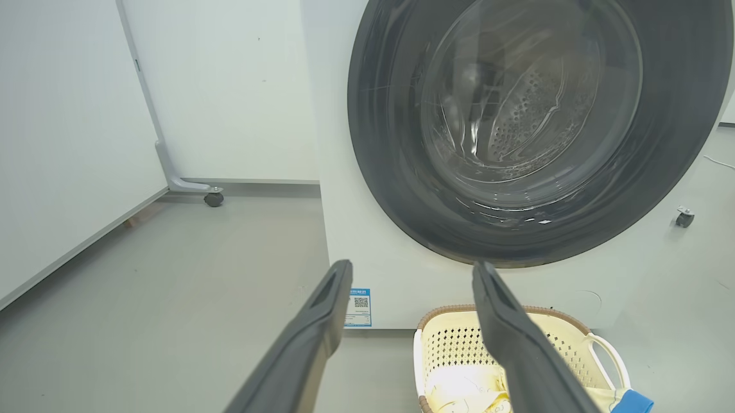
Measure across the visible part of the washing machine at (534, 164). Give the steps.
Physical size ≈ 52.5 cm
Opposite edges: (319, 164), (693, 164)
Size in pixels = 693 − 319 = 374 px
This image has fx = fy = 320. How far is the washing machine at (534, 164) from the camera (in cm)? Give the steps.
Depth = focal length × physical size ÷ size in pixels = 320 × 52.5 ÷ 374 = 44.9 cm
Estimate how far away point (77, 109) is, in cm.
76.8
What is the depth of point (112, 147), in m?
0.878
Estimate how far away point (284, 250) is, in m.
0.916
